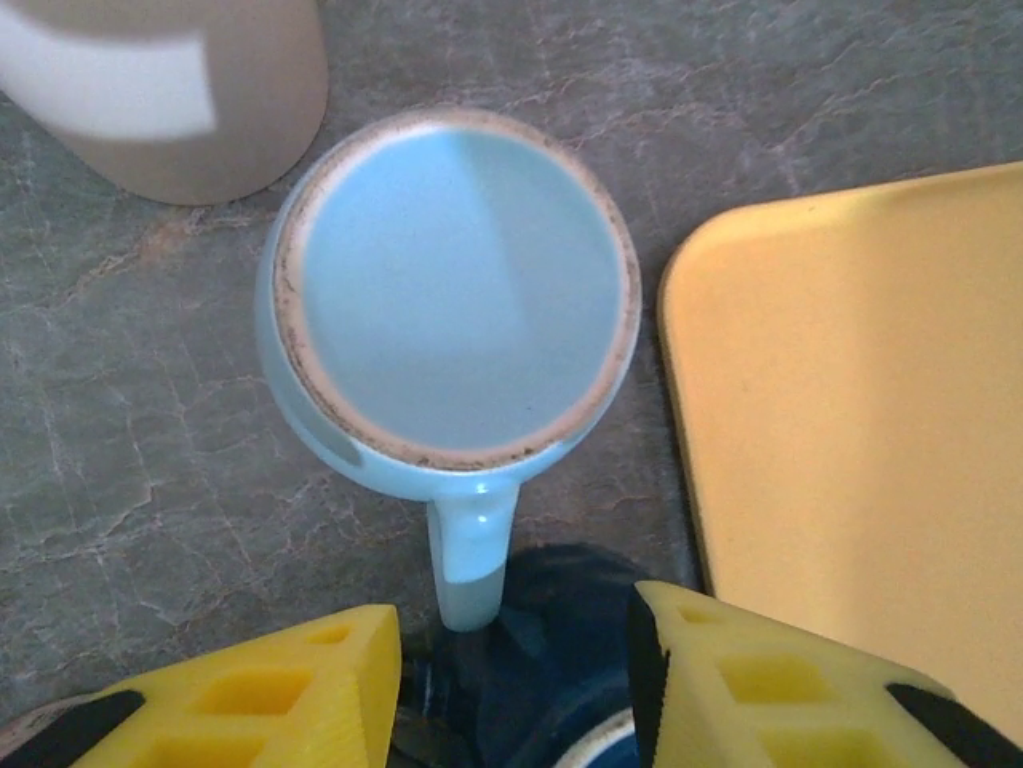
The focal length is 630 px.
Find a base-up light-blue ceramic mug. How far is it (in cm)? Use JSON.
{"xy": [449, 287], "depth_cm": 9.9}
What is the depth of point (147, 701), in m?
0.063
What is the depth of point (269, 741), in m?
0.056
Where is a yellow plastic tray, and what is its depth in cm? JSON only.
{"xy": [843, 327], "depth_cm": 22.3}
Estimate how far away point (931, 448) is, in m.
0.230
